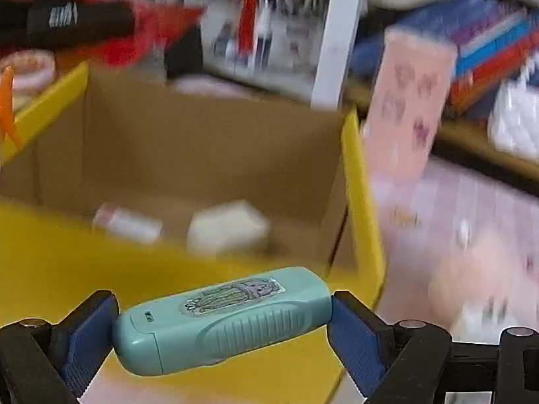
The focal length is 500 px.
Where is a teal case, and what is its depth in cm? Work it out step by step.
Location: (221, 319)
Endpoints: (114, 349), (331, 295)
Apparent size = √((331 - 114)² + (349 - 295)²) = 224 px
Actual size ≈ 6.1 cm
Distance from the camera = focal length · actual size / apparent size = 500 · 6.1 / 224 = 13.6 cm
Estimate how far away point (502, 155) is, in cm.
58.1
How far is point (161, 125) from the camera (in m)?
0.424
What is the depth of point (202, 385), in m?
0.273
